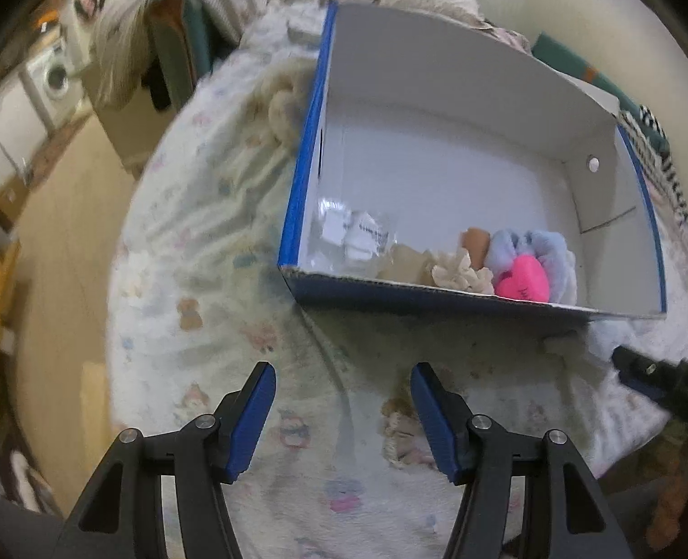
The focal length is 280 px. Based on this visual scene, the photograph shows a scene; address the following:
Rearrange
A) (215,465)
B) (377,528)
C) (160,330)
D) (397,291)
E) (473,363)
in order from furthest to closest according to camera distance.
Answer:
1. (473,363)
2. (160,330)
3. (377,528)
4. (397,291)
5. (215,465)

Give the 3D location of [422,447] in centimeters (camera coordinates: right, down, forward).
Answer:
(5.4, 11.5, 16.2)

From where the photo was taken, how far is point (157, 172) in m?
0.24

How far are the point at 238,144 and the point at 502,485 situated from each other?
0.33 metres

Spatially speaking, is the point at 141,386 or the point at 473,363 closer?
the point at 141,386

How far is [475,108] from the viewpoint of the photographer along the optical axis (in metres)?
0.24

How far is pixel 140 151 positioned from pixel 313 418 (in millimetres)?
979

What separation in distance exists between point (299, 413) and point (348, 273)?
10.8 cm

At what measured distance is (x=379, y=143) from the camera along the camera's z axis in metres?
0.25

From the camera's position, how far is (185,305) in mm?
188

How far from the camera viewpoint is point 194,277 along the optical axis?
198mm

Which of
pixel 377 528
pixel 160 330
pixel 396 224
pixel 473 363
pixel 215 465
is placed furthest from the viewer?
pixel 396 224

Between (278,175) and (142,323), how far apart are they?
0.585ft

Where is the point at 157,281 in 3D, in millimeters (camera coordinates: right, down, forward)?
(-151, -1, 191)

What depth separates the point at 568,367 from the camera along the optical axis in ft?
0.66

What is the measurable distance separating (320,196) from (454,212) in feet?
0.40

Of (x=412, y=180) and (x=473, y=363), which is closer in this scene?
(x=473, y=363)

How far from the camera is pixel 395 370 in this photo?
187 millimetres

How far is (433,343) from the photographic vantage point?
0.654 feet

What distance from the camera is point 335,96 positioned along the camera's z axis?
0.820 feet

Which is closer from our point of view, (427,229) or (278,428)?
(278,428)

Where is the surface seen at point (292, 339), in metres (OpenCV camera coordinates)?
(-0.035, 0.041, 0.187)

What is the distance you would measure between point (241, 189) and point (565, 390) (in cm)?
36.7
